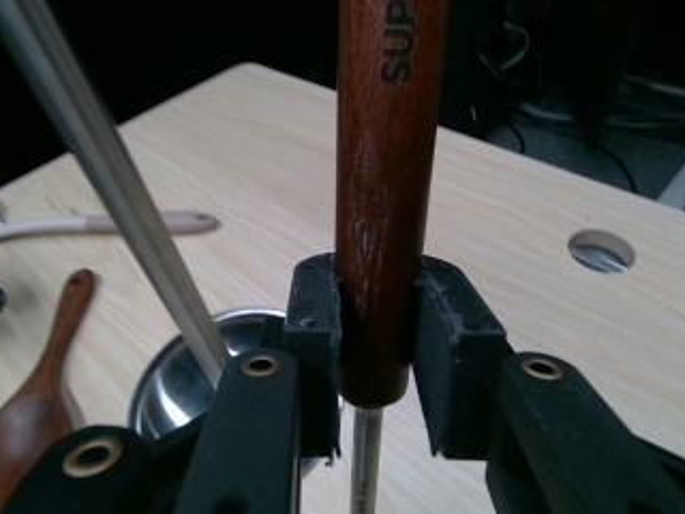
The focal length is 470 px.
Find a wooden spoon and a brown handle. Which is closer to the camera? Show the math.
Wooden spoon: at (28, 422), depth ≈ 30.9 cm
Brown handle: at (392, 28), depth ≈ 7.0 cm
Depths: 7.0 < 30.9
Closer to the camera: brown handle
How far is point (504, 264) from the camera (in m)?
0.377
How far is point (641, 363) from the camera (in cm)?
30.6
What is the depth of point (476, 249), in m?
0.391
